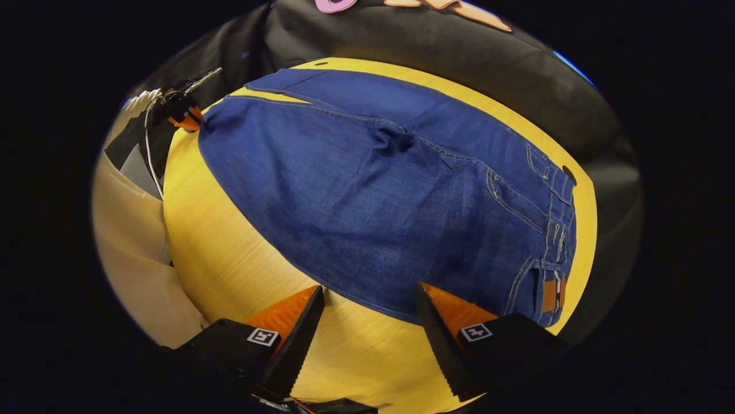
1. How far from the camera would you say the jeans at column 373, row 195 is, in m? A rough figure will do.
Estimated at 0.17 m.
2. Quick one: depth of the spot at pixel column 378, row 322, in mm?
126 mm or so.
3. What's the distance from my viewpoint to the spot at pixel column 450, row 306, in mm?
I'd estimate 96 mm.
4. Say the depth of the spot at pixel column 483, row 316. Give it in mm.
Depth: 75 mm.
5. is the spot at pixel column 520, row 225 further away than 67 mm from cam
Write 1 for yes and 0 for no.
1
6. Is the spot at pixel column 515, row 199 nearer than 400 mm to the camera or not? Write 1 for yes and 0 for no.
1
